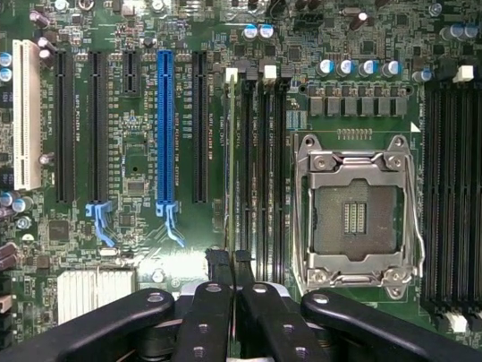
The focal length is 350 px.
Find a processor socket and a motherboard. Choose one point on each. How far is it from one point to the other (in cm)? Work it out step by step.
Processor socket: pixel (355, 214), depth ≈ 21.7 cm
Motherboard: pixel (173, 126), depth ≈ 21.1 cm
Gap across the image ≈ 12.4 cm
Depth gap = 21.7 − 21.1 = 0.6 cm
Straight-line distance = √(gap across the image² + depth gap²) = √(12.4² + 0.6²) = 12.4 cm
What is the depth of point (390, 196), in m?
0.217
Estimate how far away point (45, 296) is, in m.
0.217
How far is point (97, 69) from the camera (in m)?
0.204
